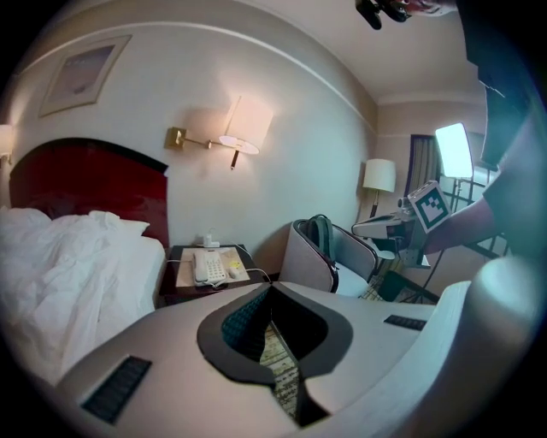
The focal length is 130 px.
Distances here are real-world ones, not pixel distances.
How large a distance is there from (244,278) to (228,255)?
230 mm

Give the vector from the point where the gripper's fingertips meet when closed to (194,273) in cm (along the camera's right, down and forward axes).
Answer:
(-36.3, 21.8, 41.5)

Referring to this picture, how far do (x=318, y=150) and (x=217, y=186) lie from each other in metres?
0.952

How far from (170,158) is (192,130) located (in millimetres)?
215

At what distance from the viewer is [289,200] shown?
1.105 m

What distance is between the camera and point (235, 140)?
0.640m

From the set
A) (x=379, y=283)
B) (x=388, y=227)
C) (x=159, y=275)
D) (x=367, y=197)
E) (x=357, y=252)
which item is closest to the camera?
(x=388, y=227)

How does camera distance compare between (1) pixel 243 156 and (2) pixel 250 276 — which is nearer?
(2) pixel 250 276

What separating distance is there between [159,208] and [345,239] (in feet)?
5.114

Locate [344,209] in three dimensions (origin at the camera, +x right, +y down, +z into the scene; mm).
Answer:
(963, -83, 1565)

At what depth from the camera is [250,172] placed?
879 millimetres

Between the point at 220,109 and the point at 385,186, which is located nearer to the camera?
the point at 220,109

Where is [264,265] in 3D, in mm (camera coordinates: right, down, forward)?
(-58, 481, 1192)

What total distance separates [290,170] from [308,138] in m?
0.355

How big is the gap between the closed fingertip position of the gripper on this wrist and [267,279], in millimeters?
1295

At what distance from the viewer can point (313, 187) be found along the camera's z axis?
47.09 inches

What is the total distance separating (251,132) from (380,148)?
7.381ft

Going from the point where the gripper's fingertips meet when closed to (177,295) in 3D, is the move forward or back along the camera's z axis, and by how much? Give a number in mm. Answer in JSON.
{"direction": "forward", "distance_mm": 312}

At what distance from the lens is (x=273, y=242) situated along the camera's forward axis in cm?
115.5

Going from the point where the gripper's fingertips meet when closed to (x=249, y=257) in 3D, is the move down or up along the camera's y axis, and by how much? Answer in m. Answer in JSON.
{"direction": "down", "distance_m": 0.227}

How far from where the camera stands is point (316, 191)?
1.233m

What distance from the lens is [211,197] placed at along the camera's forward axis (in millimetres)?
803

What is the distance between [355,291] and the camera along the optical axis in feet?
2.711

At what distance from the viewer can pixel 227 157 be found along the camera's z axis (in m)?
0.780

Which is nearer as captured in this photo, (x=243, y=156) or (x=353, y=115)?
(x=243, y=156)

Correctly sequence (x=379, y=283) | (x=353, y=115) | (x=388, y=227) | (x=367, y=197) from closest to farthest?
1. (x=388, y=227)
2. (x=353, y=115)
3. (x=379, y=283)
4. (x=367, y=197)

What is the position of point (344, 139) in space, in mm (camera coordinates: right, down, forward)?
(837, -873, 1236)
